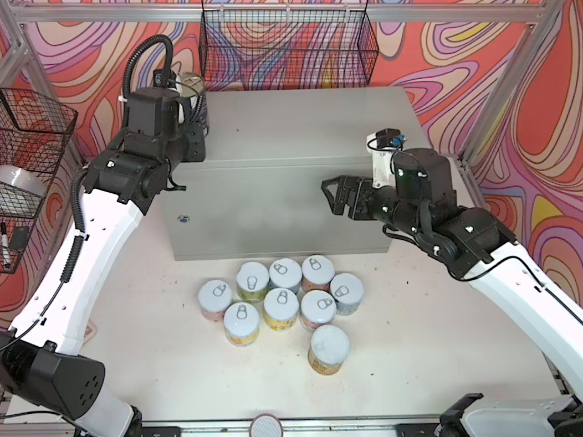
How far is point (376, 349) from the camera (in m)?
0.870
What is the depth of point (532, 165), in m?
0.991
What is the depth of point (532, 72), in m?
0.997
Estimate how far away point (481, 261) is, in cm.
47.9
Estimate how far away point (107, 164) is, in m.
0.497
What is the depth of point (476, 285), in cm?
49.7
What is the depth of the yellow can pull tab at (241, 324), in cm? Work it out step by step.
Edges: (241, 301), (241, 348)
Real size ≈ 9.4 cm
Apparent size = 348 - 301 = 47 px
Focal length ≈ 410 px
Depth = focal length · real size / apparent size = 410 · 9.4 / 47 = 82.0 cm
